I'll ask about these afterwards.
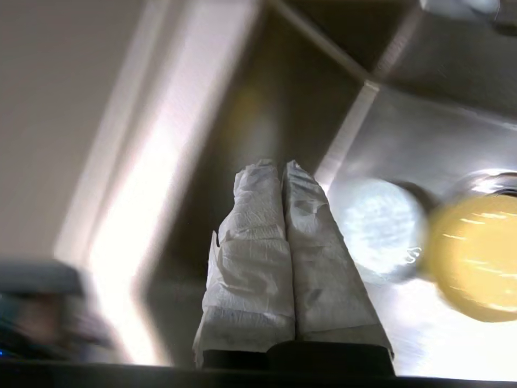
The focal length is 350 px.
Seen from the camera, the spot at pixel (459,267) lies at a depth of 365 mm.
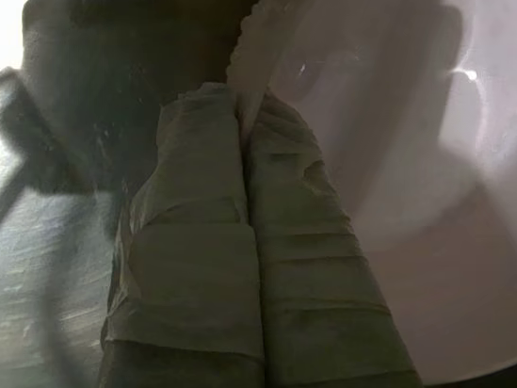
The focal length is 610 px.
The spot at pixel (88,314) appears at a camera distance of 186 mm.
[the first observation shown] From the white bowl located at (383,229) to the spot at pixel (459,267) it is 85 mm.
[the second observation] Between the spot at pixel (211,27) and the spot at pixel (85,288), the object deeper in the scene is the spot at pixel (85,288).
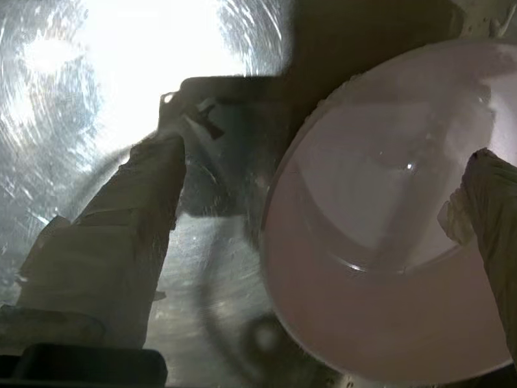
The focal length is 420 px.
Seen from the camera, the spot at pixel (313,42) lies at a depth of 146 mm.
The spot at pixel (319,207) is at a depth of 165 mm.
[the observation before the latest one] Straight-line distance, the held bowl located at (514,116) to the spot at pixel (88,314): 139 mm.
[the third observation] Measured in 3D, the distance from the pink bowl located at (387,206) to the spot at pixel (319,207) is 29 mm.
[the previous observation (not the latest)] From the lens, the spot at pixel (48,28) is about 148 mm away.
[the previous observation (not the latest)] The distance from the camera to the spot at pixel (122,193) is 173 mm.
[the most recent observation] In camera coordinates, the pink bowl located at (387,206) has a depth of 168 mm.
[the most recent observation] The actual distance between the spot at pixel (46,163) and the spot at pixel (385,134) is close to 128 mm.
